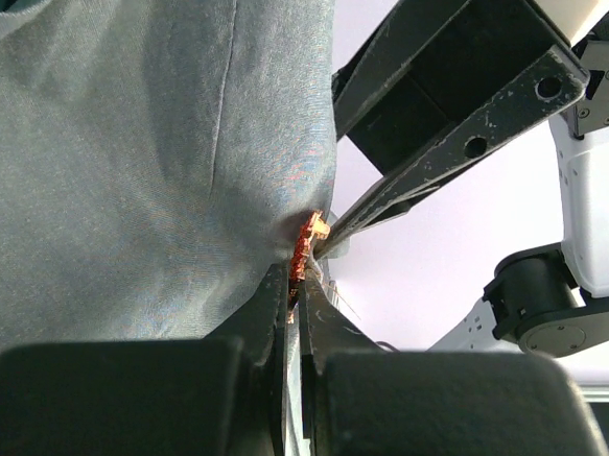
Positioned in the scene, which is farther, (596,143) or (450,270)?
(450,270)

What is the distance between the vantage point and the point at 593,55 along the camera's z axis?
220mm

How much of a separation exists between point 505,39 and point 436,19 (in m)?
0.028

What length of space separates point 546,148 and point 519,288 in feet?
1.388

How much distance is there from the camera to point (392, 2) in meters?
0.658

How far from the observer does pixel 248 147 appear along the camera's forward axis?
0.487ft

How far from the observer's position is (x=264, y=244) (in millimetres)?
160

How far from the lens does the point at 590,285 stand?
14.10 inches

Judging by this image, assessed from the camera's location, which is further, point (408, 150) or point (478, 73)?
point (408, 150)

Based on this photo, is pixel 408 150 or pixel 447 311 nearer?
pixel 408 150

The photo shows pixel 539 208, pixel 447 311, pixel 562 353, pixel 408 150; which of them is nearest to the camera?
pixel 408 150

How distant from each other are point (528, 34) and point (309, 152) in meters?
0.094

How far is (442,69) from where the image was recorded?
0.169 meters

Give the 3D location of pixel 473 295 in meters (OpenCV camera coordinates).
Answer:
(0.357, 0.143, 0.858)

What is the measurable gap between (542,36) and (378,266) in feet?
2.375

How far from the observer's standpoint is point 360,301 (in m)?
0.904

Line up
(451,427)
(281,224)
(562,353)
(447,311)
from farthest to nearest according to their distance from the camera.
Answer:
(447,311), (562,353), (281,224), (451,427)

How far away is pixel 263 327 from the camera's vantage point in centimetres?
8.7

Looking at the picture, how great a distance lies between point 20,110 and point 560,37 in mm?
189

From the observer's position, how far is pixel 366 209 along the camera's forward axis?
17.1cm

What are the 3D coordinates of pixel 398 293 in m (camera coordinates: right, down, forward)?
(0.203, 0.142, 0.883)

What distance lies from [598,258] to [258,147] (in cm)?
32.8

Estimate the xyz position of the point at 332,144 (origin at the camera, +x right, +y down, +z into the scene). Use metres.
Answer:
(0.011, -0.033, 0.159)
